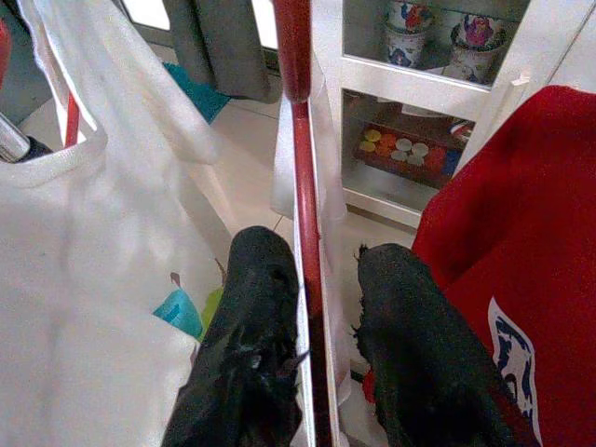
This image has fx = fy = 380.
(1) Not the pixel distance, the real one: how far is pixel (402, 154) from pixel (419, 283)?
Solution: 0.962 meters
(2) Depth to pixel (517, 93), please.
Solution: 0.506 meters
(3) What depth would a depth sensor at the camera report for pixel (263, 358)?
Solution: 0.062 meters
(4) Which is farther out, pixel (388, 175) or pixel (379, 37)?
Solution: pixel (388, 175)
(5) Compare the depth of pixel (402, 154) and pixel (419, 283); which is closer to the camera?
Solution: pixel (419, 283)
